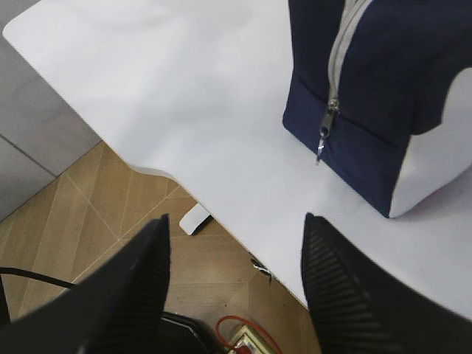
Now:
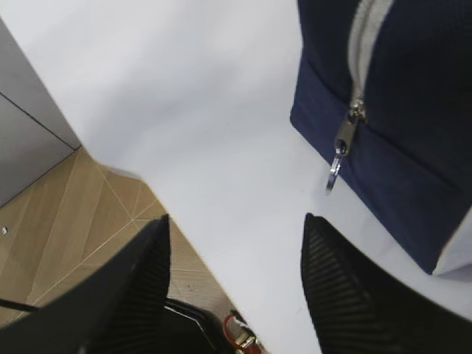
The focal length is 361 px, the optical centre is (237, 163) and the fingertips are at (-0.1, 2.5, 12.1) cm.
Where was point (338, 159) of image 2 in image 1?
[322, 141]
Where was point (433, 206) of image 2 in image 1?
[385, 161]
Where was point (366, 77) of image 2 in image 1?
[338, 83]
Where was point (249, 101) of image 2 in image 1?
[248, 112]
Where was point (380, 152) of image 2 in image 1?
[350, 131]
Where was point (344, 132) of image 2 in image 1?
[325, 121]
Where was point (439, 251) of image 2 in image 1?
[390, 197]
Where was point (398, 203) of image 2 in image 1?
[363, 166]
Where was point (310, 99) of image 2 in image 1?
[299, 104]
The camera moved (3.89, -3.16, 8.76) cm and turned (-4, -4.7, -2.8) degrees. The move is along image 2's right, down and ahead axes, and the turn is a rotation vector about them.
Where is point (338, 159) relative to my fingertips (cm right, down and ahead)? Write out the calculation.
Same point in image 1: (322, 141)
Lens distortion: small
Corrected for the turn = (322, 141) rotated by (4, 4.7, 2.8) degrees = (356, 120)
Parallax in y = 120 − 159 = -39 px
Pixels from centre = 120 − 163 = -43 px
Depth = (focal length × move down − pixels from centre × move ahead) ÷ parallax = (361 × (-3.16) − (-43) × 8.76) ÷ (-39) = (-1140.76 − (-376.68)) ÷ (-39) = -764.08 ÷ (-39) = 19.6 cm
Right of the camera = (x − centre x) × depth ÷ focal length = (338 − 237) × 19.6 ÷ 361 = 5.5 cm
Down from the camera = (y − centre y) × depth ÷ focal length = (159 − 163) × 19.6 ÷ 361 = -0.2 cm
Offset = (right, down, depth) − fingertips = (5.5, -0.2, 19.6) − (-0.1, 2.5, 12.1) = (5.6, -2.7, 7.5) cm
Between the fingers? no
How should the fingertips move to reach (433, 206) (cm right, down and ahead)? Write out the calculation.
Same point in image 1: (385, 161)
Lens distortion: small
Corrected for the turn = (385, 161) rotated by (4, 4.7, 2.8) degrees = (422, 143)
Parallax in y = 143 − 206 = -63 px
Pixels from centre = 143 − 163 = -20 px
Depth = (focal length × move down − pixels from centre × move ahead) ÷ parallax = (361 × (-3.16) − (-20) × 8.76) ÷ (-63) = (-1140.76 − (-175.2)) ÷ (-63) = -965.56 ÷ (-63) = 15.3 cm
Right of the camera = (x − centre x) × depth ÷ focal length = (433 − 237) × 15.3 ÷ 361 = 8.3 cm
Down from the camera = (y − centre y) × depth ÷ focal length = (206 − 163) × 15.3 ÷ 361 = 1.8 cm
Offset = (right, down, depth) − fingertips = (8.3, 1.8, 15.3) − (-0.1, 2.5, 12.1) = (8.4, -0.7, 3.2) cm
Between the fingers? no
